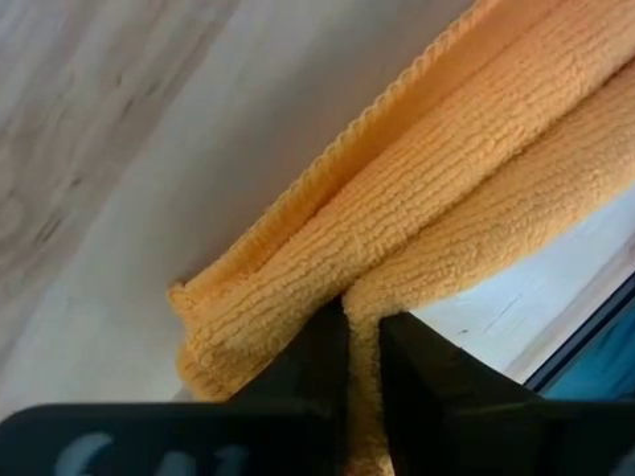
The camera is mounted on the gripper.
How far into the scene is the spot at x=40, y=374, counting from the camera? Close to 10.5 centimetres.
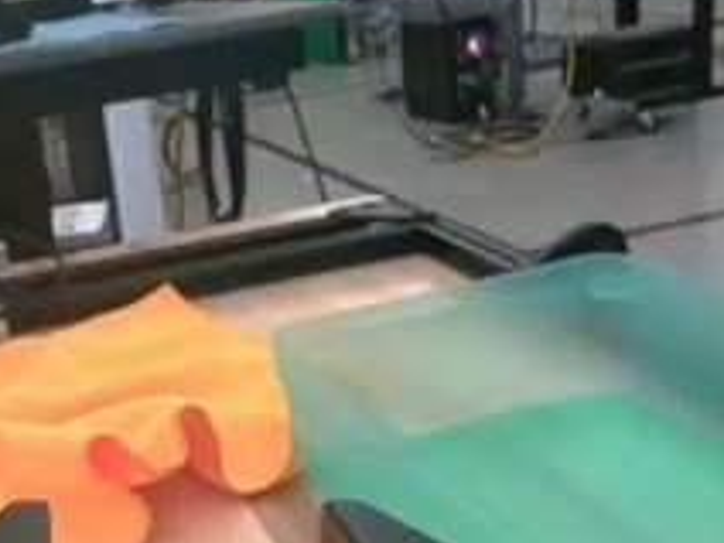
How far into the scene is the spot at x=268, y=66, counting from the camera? Close to 130.6 centimetres.
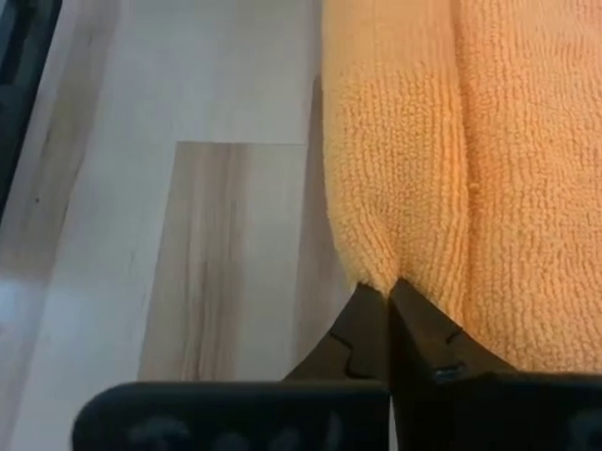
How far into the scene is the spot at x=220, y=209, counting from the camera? Close to 12.3 centimetres.
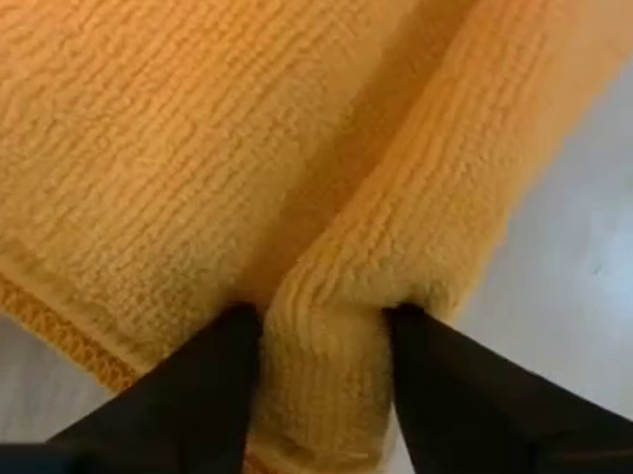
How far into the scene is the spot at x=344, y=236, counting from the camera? Close to 9.7 centimetres.
